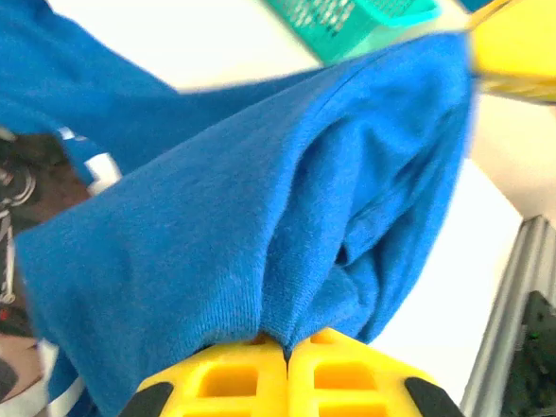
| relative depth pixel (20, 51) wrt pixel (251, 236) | 19.4 cm |
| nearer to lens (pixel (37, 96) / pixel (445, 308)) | Pixel (37, 96) |
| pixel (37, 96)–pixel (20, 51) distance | 5.1 cm |
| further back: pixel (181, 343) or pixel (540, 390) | Pixel (540, 390) |
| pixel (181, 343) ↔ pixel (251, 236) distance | 2.7 cm |
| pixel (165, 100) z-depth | 26.7 cm |
